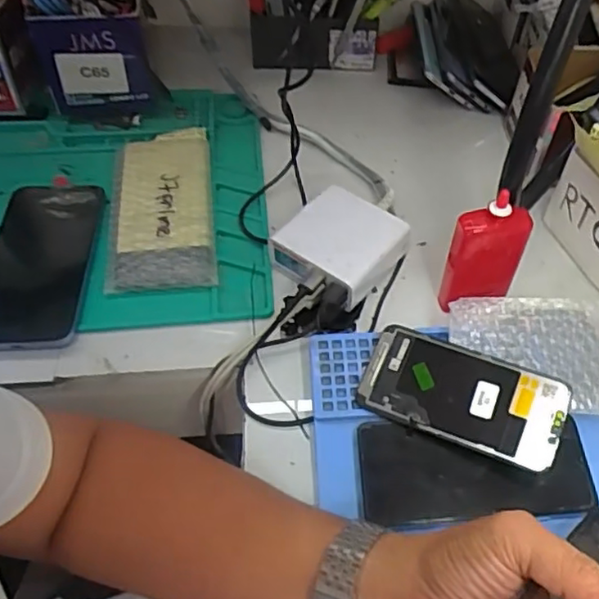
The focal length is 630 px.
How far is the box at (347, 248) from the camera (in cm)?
53.8
